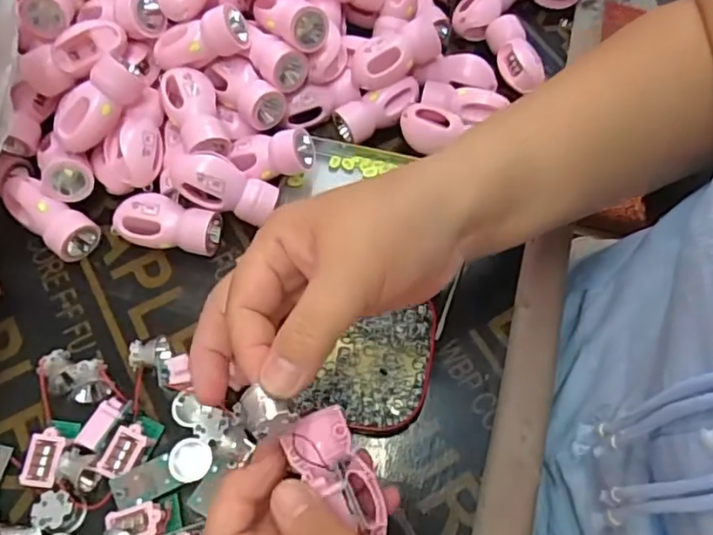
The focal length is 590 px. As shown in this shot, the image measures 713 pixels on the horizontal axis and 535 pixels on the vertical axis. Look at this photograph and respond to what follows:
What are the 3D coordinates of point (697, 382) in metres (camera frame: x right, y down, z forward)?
(0.130, 0.044, 0.219)

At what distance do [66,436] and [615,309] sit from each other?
0.334 meters

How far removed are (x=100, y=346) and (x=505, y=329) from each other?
25.9 cm

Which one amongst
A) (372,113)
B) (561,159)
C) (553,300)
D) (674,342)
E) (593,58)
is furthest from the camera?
(372,113)

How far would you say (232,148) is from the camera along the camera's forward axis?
41.3 centimetres

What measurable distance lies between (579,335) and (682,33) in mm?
192

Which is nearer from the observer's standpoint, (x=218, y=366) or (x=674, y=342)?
(x=674, y=342)

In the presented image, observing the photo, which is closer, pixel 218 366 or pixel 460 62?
pixel 218 366

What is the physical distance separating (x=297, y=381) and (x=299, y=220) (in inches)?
2.72

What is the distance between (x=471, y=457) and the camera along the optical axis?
0.352 metres

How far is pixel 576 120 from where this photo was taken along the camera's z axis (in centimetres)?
29.5

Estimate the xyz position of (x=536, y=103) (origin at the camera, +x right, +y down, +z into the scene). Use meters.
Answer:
(0.096, -0.087, 0.311)

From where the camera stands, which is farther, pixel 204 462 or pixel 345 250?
pixel 204 462

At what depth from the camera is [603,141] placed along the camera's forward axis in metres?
0.290

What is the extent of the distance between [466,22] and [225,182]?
24.1 cm

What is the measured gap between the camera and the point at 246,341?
262mm

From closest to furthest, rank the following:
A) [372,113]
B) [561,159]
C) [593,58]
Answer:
[561,159] → [593,58] → [372,113]

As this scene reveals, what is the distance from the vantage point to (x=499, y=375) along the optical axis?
37.0 centimetres

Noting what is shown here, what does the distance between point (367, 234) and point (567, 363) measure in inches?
8.19

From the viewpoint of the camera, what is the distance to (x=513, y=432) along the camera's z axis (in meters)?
0.346

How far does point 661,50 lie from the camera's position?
0.319m

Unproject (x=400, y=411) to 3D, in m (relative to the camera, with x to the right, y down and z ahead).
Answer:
(0.027, 0.087, 0.359)

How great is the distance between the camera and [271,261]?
26.8cm
